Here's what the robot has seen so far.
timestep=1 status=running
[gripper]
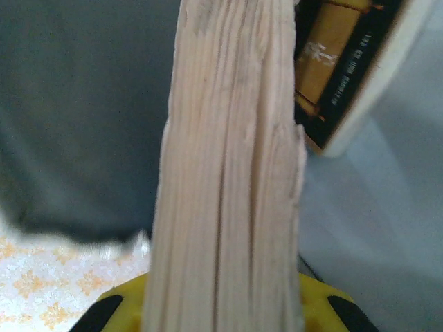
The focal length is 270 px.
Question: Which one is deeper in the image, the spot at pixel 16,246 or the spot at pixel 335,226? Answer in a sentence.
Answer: The spot at pixel 16,246 lies farther out.

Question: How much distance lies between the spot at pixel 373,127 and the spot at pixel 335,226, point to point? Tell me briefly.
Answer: Roughly 100 millimeters.

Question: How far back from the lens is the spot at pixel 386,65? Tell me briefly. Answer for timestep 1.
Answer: Around 195 millimeters.

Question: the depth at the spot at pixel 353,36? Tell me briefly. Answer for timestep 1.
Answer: About 211 millimeters.

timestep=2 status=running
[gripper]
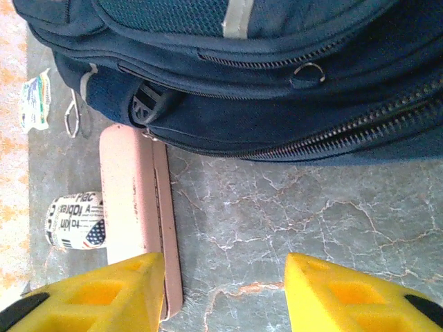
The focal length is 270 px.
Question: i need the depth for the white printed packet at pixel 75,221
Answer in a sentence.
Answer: That's 276 millimeters.

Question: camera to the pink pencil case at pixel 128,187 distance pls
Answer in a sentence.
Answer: The pink pencil case at pixel 128,187 sits about 215 millimeters away.

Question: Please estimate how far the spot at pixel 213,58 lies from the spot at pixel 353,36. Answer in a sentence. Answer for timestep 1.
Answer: My estimate is 192 millimeters.

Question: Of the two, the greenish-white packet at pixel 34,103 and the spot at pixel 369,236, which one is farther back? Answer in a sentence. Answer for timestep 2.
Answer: The greenish-white packet at pixel 34,103 is the farther one.

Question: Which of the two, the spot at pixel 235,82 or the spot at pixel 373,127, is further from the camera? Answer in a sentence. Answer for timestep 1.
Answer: My answer is the spot at pixel 373,127.

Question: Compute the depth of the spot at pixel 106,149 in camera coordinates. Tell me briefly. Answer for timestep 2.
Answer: About 238 millimeters.

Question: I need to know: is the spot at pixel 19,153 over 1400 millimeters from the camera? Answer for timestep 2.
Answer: No.

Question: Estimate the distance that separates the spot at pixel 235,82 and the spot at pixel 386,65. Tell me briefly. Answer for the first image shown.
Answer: Straight line: 180 millimeters.

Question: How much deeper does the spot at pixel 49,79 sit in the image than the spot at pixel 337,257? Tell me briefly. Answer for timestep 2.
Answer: 291 millimeters, approximately.

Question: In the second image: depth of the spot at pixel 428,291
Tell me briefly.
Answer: About 114 millimeters.

